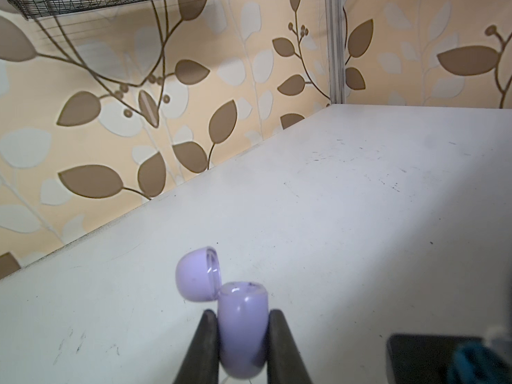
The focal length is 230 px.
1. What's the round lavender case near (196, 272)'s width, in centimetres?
I'd say 2.0 cm.
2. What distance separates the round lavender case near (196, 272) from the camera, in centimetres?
Looks like 9.7 cm.
